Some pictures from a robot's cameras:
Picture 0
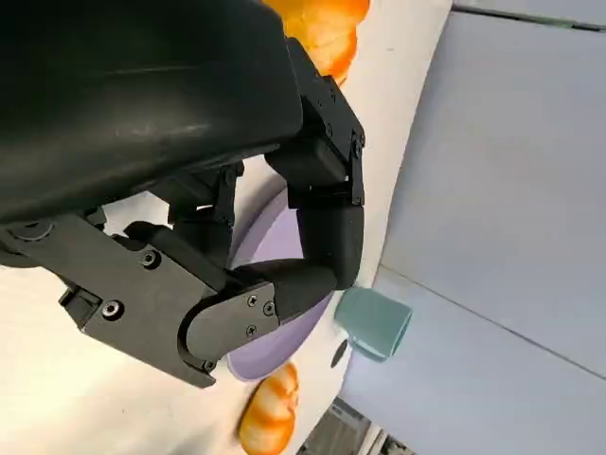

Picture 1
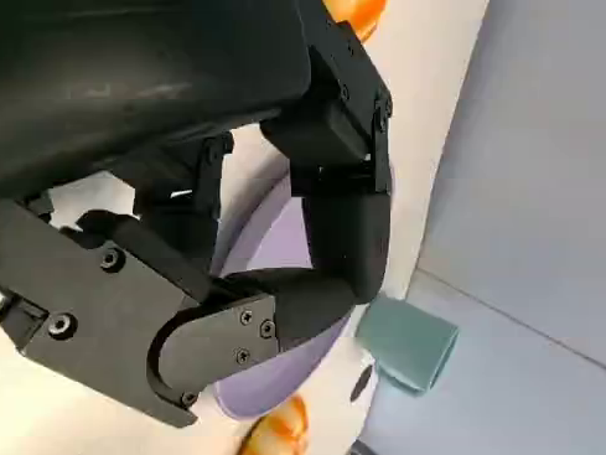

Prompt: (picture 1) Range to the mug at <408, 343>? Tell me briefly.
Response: Roughly 47.7 cm.

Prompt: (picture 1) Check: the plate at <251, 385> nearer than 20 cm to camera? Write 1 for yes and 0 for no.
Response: 0

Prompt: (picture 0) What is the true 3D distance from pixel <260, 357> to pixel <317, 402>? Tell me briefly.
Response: It's about 32.8 cm.

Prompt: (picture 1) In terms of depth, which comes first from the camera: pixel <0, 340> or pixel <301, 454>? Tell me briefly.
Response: I'd say pixel <0, 340>.

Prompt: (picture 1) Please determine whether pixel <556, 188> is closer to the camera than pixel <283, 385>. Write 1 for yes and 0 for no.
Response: 0

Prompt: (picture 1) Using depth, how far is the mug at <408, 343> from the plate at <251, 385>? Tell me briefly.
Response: Somewhere around 20.4 cm.

